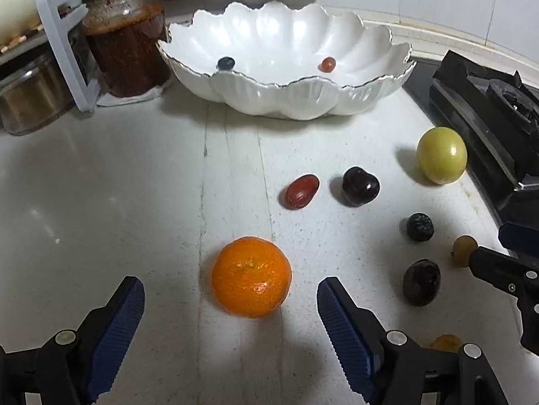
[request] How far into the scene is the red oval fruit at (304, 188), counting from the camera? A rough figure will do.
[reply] The depth is 8 inches.
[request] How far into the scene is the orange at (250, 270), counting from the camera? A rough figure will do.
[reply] The depth is 5 inches.
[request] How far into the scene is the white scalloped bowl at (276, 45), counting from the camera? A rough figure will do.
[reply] The depth is 14 inches.
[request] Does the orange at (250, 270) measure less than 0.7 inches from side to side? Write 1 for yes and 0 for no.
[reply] 0
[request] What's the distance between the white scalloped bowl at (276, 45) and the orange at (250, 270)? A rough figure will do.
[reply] Straight line: 14 inches.
